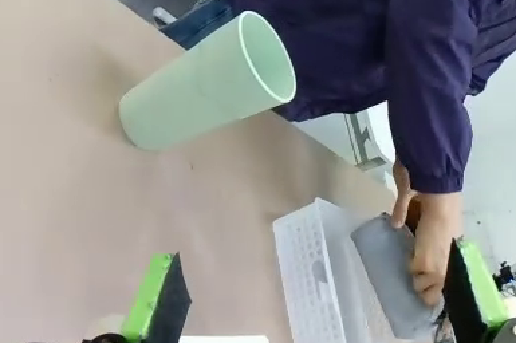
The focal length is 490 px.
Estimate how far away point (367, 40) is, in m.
0.770
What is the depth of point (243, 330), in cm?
49.7
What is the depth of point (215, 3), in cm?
80.1
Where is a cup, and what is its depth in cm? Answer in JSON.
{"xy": [205, 102], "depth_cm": 41.6}
